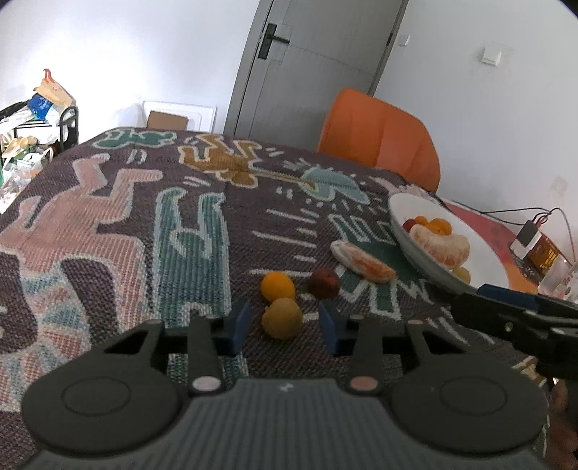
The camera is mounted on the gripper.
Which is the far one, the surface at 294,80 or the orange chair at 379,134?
surface at 294,80
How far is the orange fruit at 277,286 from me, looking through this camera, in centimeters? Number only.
18.3
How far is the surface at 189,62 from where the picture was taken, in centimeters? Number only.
123.1
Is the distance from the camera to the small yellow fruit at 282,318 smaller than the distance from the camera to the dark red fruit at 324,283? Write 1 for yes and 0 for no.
1
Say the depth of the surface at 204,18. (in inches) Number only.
42.3
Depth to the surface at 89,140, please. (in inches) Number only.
12.4
